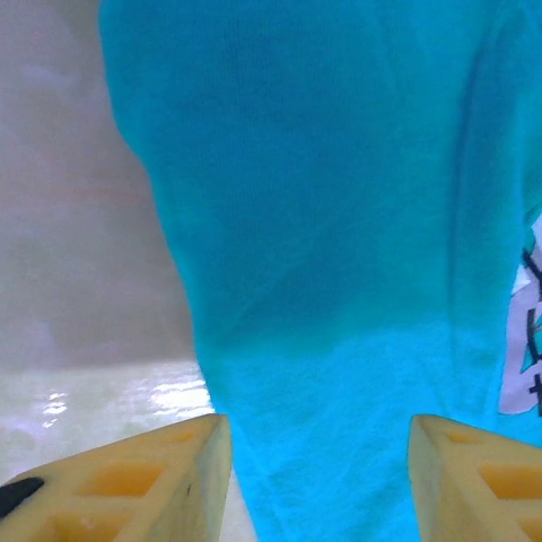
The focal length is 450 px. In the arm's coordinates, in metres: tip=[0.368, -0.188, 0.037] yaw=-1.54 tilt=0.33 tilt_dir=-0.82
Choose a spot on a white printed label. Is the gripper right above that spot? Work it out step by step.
White printed label: at (540, 328)
Spot straight below the gripper: (311, 390)
Gap right in the picture ≈ 0.070 m
Gap up in the picture ≈ 0.004 m
Picture right, in the arm's axes = (cos(yaw), sin(yaw)) = (cos(-1.54), sin(-1.54)) = (0.031, -1.000)
Picture up, in the arm's axes = (-sin(yaw), cos(yaw)) = (1.000, 0.031)
Move = gap right × picture right + gap up × picture up = 0.070 × (0.031, -1.000) + 0.004 × (1.000, 0.031) = (0.006, -0.070) m
Target = tip + move = (0.368, -0.188) + (0.006, -0.070) = (0.374, -0.258) m
Distance to move = √(0.006² + (-0.070)²) = 0.070 m
Lined up (within 0.02 m)? 0.070 ≥ 0.02, so no
